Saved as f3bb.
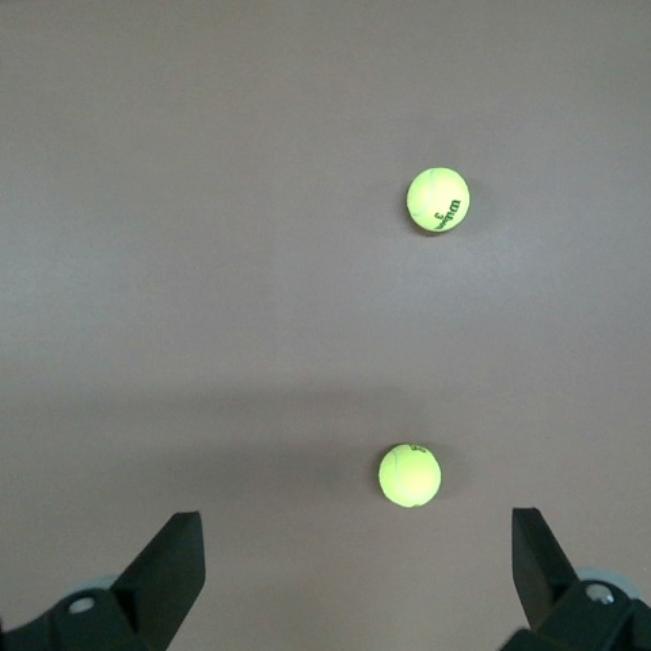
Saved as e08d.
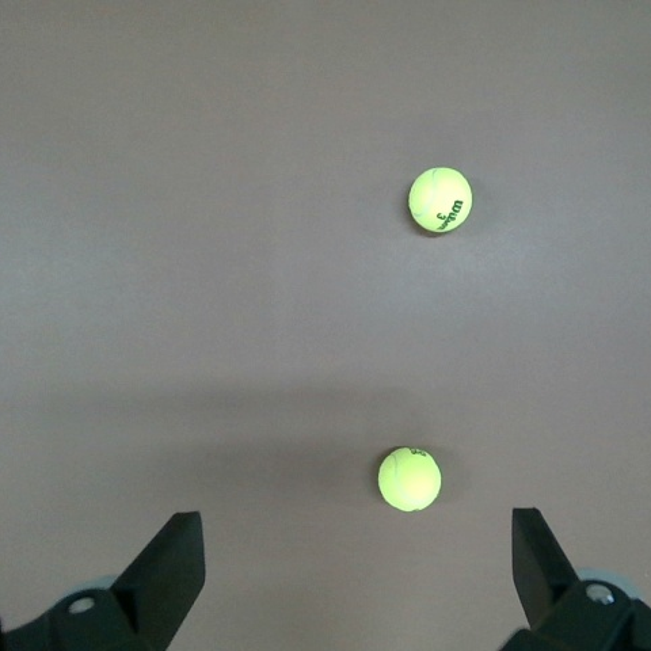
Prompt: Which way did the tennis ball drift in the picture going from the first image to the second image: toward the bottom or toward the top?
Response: Toward the top.

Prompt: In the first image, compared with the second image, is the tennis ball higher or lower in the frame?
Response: Lower.

